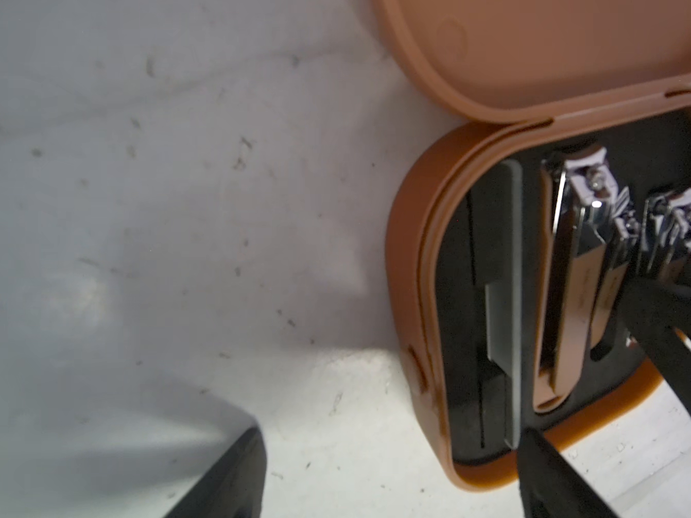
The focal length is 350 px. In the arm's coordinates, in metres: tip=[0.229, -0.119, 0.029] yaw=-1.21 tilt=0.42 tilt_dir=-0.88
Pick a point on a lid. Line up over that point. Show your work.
Lid: pixel (522, 33)
Going straight down, the gripper lands at: (377, 407)
Error right in the picture ≈ 0.031 m
Error up in the picture ≈ 0.095 m
Picture right, in the arm's axes = (cos(yaw), sin(yaw)) = (cos(-1.21), sin(-1.21)) = (0.353, -0.936)
Picture up, in the arm's axes = (-sin(yaw), cos(yaw)) = (0.936, 0.353)
Move = error right × picture right + error up × picture up = 0.031 × (0.353, -0.936) + 0.095 × (0.936, 0.353) = (0.100, 0.005) m
New position = tip + move = (0.229, -0.119) + (0.100, 0.005) = (0.329, -0.114) m
Length of the move = √(0.100² + 0.005²) = 0.100 m
Lined up already (within 0.02 m)? 0.100 ≥ 0.02, so no
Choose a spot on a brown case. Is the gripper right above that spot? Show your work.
Brown case: pixel (553, 42)
Going straight down, the gripper lands at: (377, 407)
Error right in the picture ≈ 0.039 m
Error up in the picture ≈ 0.095 m
Picture right, in the arm's axes = (cos(yaw), sin(yaw)) = (cos(-1.21), sin(-1.21)) = (0.353, -0.936)
Picture up, in the arm's axes = (-sin(yaw), cos(yaw)) = (0.936, 0.353)
Move = error right × picture right + error up × picture up = 0.039 × (0.353, -0.936) + 0.095 × (0.936, 0.353) = (0.103, -0.003) m
New position = tip + move = (0.229, -0.119) + (0.103, -0.003) = (0.332, -0.122) m
Length of the move = √(0.103² + (-0.003)²) = 0.103 m
Lined up (within 0.02 m)? 0.103 ≥ 0.02, so no
